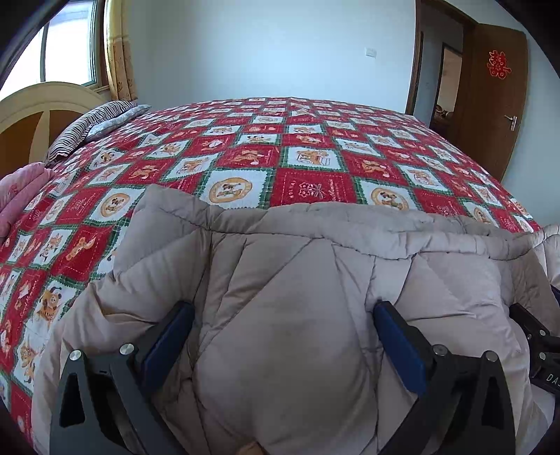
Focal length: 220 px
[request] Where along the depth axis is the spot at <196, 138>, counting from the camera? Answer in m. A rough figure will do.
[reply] 0.41
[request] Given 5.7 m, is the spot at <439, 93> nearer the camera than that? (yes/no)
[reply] yes
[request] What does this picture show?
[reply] A puffy grey-beige quilted item with dark straps lies on a bed with a red patterned cover, in a room with pale walls and a brown door.
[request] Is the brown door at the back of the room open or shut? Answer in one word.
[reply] Open
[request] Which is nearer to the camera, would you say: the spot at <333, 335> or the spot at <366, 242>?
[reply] spot at <333, 335>
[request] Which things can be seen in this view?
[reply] Puffy quilted item, dark straps, bed, patterned bedcover, pillows, curtain, window, door
